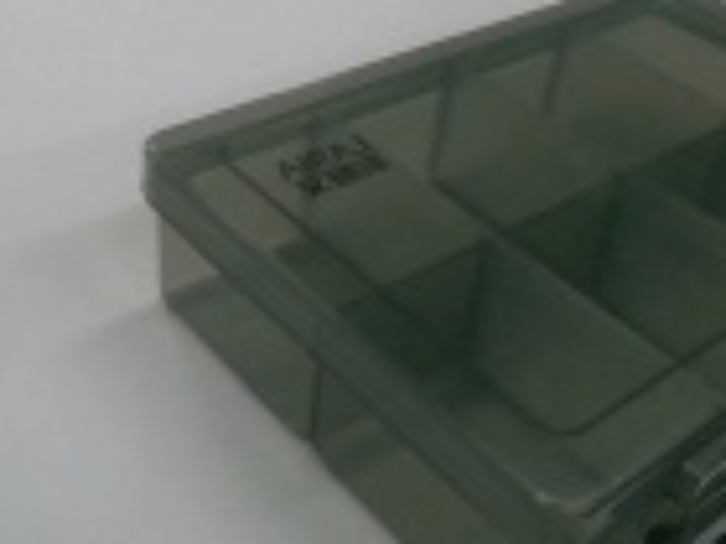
1. Give the depth of the spot at pixel (495,515) relative to the camera. Use metres. Round it. Leave out the unit.
0.20
2. Camera-to-spot at pixel (381,80) range, in metres? Round it. Leave out the unit.
0.30
3. What distance is the spot at pixel (350,525) from the camera at, in metres? Round it. Leave out the unit.
0.24
4. quick check: the spot at pixel (645,422) or the spot at pixel (215,494) closer to cam?
spot at pixel (645,422)
5. Compute the depth of the spot at pixel (215,220) in camera coordinates. Use metres. Round it. Leave out the unit.
0.24
6. the depth at the spot at pixel (469,204), in metres? Round it. Leave out the unit.
0.26
